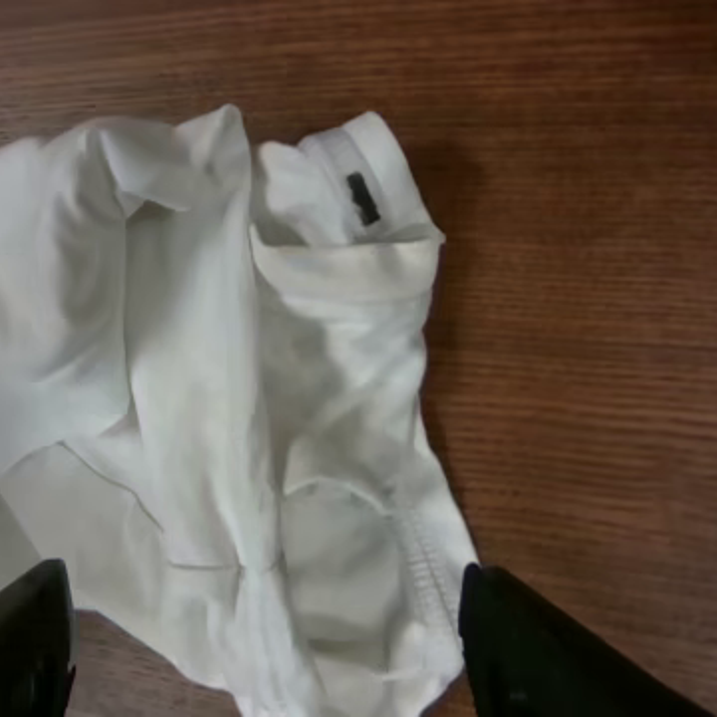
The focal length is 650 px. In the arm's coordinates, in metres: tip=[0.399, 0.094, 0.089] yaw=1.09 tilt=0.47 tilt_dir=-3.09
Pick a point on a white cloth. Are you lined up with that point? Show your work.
White cloth: pixel (76, 365)
Going straight down, the gripper lands at: (357, 478)
Offset right in the image ≈ -0.073 m
Offset up in the image ≈ 0.030 m
Image right, in the arm's axes = (cos(yaw), sin(yaw)) = (cos(1.09), sin(1.09)) = (0.462, 0.887)
Image up, in the arm's axes = (-sin(yaw), cos(yaw)) = (-0.887, 0.462)
Move = offset right · image right + offset up · image up = -0.073 · (0.462, 0.887) + 0.030 · (-0.887, 0.462) = (-0.060, -0.051) m
Goal = tip + move = (0.399, 0.094) + (-0.060, -0.051) = (0.339, 0.043) m
Distance to move = √((-0.060)² + (-0.051)²) = 0.079 m
Lined up (within 0.02 m)? 0.079 ≥ 0.02, so no
